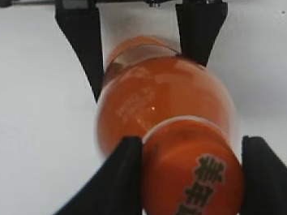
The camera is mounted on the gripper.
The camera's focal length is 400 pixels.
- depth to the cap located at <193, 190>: 0.105 m.
